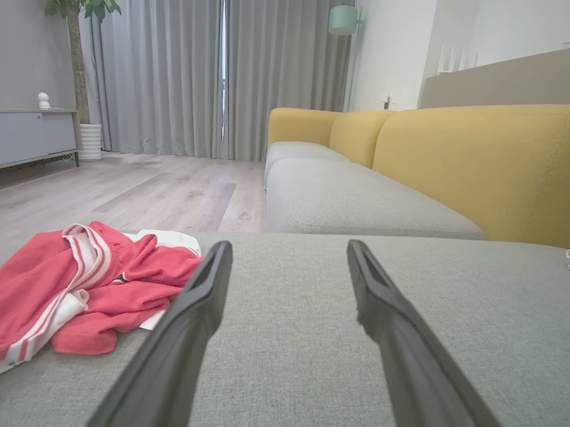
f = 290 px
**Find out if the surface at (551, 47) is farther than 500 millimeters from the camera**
Yes

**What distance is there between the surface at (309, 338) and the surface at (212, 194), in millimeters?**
About 1934 millimeters.

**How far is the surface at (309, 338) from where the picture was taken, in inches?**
10.4 inches, roughly.

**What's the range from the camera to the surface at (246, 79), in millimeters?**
It's roughly 3522 millimeters from the lens.

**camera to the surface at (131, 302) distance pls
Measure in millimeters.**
I'd estimate 267 millimeters.

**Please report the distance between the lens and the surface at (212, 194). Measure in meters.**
Its depth is about 2.102 meters.

